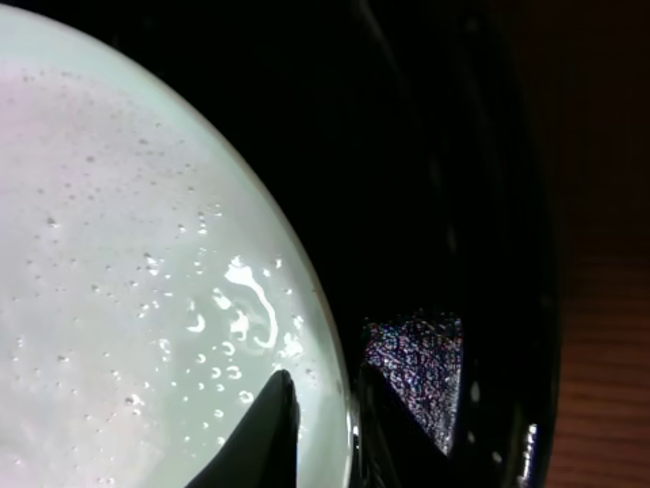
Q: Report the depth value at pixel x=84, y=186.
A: The depth is 100 mm.
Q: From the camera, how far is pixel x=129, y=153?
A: About 97 mm.
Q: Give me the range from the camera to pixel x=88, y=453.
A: I'd say 115 mm.
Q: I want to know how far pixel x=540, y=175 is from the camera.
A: The camera is 100 mm from pixel x=540, y=175.
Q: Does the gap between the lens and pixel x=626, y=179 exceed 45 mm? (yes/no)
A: Yes.
